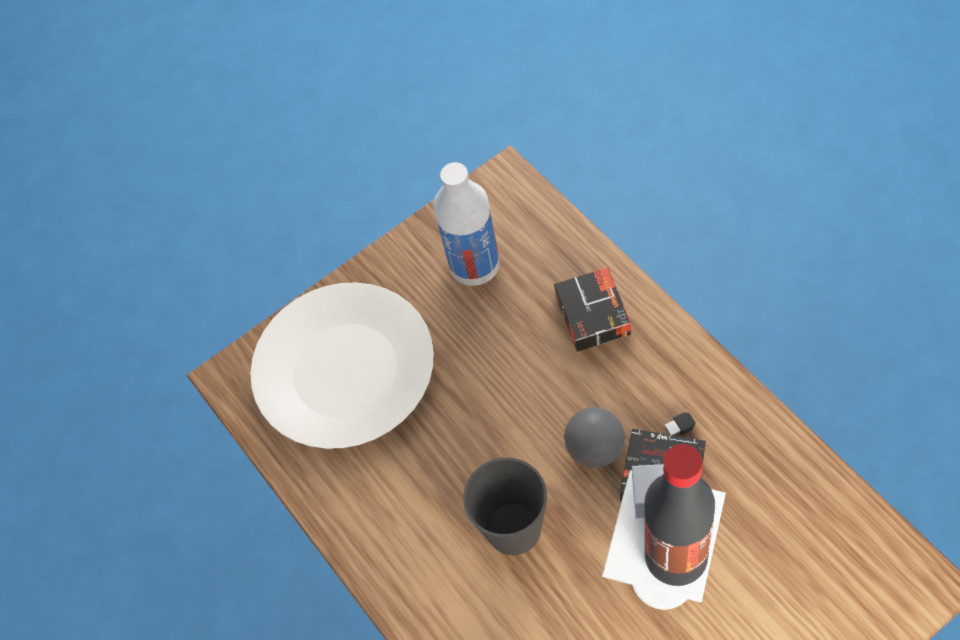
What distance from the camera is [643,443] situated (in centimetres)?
136.2

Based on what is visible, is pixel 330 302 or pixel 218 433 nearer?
pixel 330 302

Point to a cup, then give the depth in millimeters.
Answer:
[507, 504], 1370 millimeters

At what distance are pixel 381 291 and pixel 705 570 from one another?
0.544 meters

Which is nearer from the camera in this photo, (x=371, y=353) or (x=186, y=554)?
(x=371, y=353)

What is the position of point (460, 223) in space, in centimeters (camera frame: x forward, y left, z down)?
(140.0, 2.2, -10.9)

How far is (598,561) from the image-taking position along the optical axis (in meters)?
1.331

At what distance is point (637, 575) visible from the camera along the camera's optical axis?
46.04 inches

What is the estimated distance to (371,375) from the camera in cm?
146.8

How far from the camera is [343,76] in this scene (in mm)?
2682

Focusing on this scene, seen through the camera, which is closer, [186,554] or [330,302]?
[330,302]

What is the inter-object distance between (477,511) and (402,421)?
171 millimetres

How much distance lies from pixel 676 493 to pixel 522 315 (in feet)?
1.721

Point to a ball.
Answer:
[594, 437]

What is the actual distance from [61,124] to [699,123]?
1374mm

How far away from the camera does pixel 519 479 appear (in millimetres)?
1322

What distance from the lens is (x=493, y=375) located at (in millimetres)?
1454

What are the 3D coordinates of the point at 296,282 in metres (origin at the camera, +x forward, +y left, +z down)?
(2.439, 0.361, -0.074)

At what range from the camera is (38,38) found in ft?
9.332
